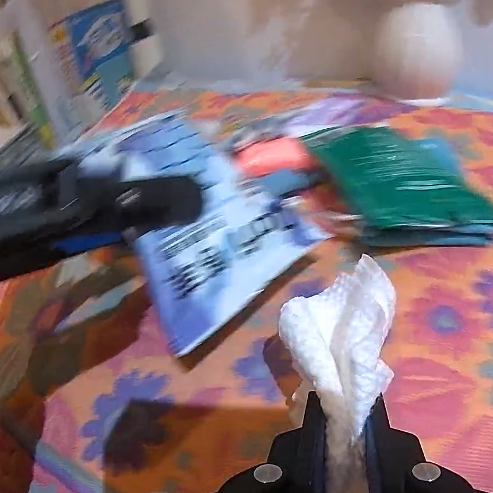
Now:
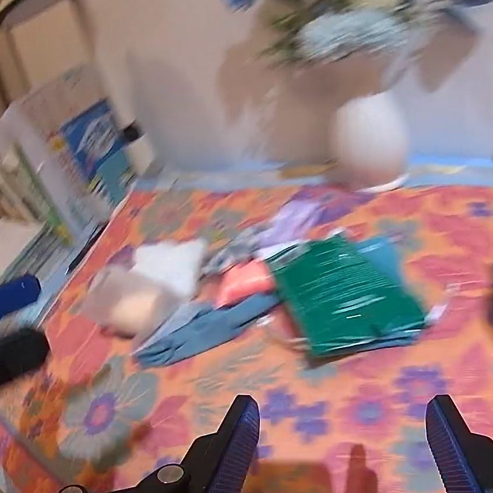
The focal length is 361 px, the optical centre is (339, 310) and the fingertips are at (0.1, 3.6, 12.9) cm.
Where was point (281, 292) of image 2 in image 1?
[321, 168]
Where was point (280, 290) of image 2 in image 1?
[319, 167]
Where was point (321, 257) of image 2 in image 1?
[372, 139]
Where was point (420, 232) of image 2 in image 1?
[476, 145]
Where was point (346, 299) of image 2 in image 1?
[411, 177]
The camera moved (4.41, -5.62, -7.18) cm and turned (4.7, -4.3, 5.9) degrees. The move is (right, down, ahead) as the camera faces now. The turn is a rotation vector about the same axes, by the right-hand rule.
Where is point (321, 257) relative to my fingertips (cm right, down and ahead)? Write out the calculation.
In image 1: (372, 139)
Lens distortion: too large to triangulate
Depth ≈ 30.8 cm
Right of the camera = (x − centre x) × depth ÷ focal length = (321 − 339) × 30.8 ÷ 361 = -1.5 cm
Down from the camera = (y − centre y) × depth ÷ focal length = (257 − 310) × 30.8 ÷ 361 = -4.5 cm
Offset = (right, down, depth) − fingertips = (-1.5, -4.5, 30.8) − (0.1, 3.6, 12.9) = (-1.6, -8.1, 17.9) cm
Between the fingers? no
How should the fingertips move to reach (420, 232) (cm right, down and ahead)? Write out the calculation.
In image 1: (476, 145)
Lens distortion: too large to triangulate
Depth ≈ 34.9 cm
Right of the camera ≈ 8.1 cm
Down from the camera ≈ -7.8 cm
Offset = (right, down, depth) − fingertips = (8.1, -7.8, 34.9) − (0.1, 3.6, 12.9) = (8.0, -11.4, 22.0) cm
Between the fingers? no
